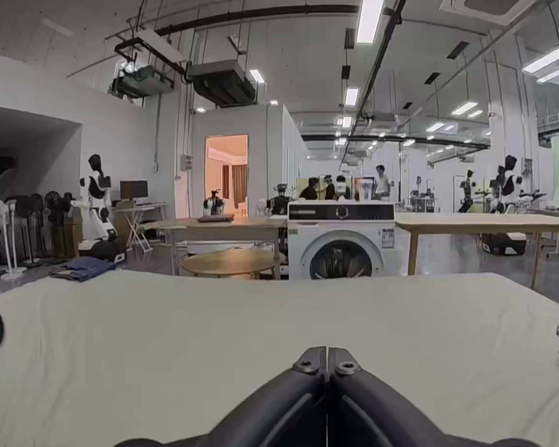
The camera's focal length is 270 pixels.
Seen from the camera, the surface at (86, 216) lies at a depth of 14.0 feet.
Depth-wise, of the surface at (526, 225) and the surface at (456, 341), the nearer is the surface at (456, 341).
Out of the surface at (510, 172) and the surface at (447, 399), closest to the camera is the surface at (447, 399).
